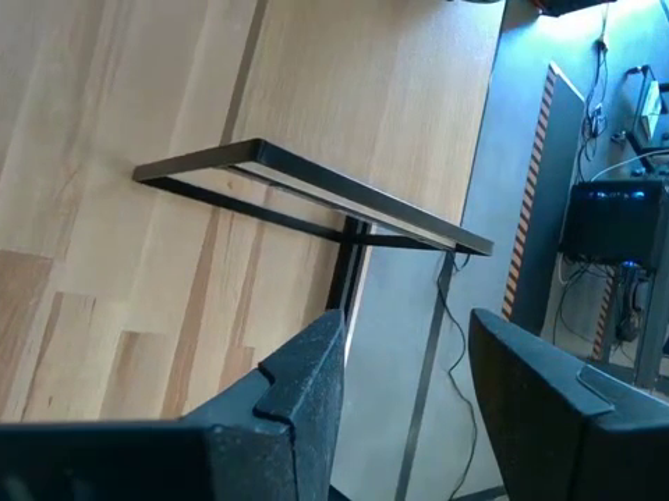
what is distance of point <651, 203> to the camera 2299 mm.
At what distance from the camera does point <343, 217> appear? 464 mm.
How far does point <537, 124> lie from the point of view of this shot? 2301 mm.
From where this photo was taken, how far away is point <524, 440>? 77 mm.
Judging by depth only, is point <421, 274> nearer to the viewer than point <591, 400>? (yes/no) No.
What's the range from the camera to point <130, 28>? 330 mm.
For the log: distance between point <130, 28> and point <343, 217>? 238 mm.
